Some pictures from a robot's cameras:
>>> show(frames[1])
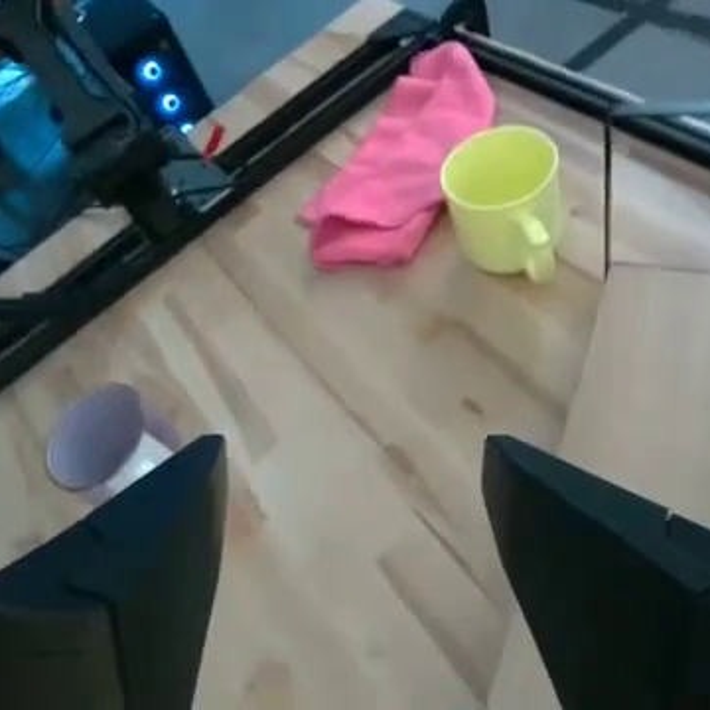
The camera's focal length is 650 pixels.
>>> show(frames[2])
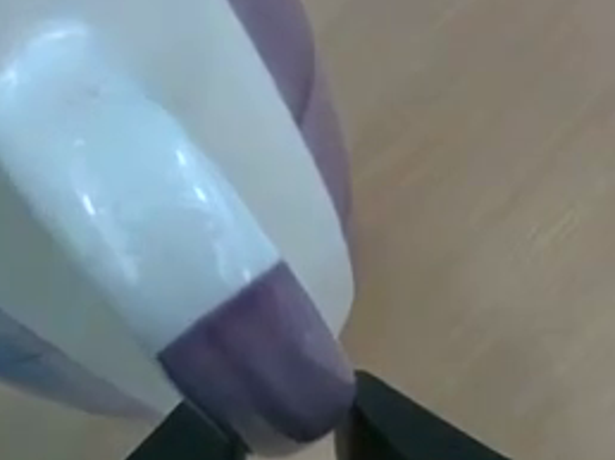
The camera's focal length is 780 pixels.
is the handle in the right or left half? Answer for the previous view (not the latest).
Right.

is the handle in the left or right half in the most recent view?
Left.

